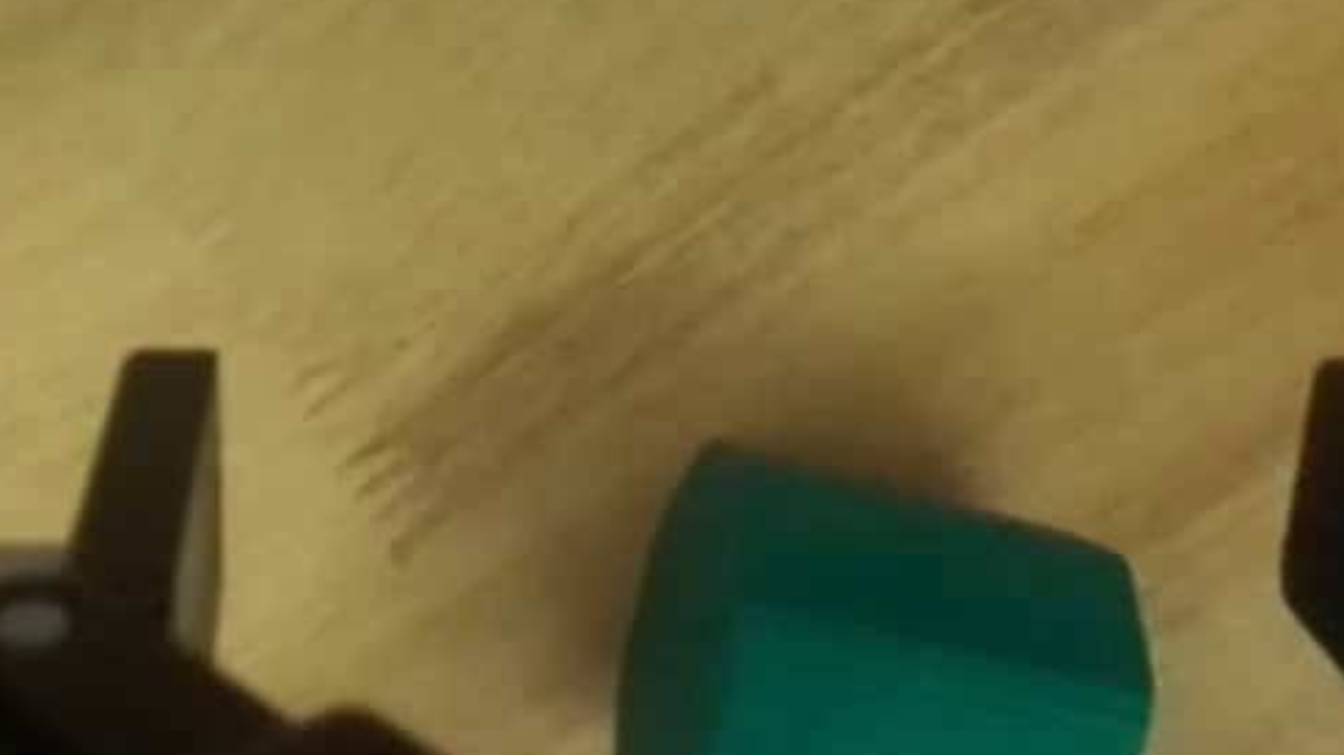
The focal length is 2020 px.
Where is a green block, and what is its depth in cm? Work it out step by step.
Position in the image: (893, 676)
Edges: (624, 649), (1151, 717)
Size in pixels = √((1151 − 624)² + (717 − 649)²) = 531 px
Actual size ≈ 5.0 cm
Depth = focal length × actual size ÷ size in pixels = 2020 × 5.0 ÷ 531 = 19.0 cm
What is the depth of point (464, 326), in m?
0.208
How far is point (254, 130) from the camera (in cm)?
20.7
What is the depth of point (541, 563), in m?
0.209
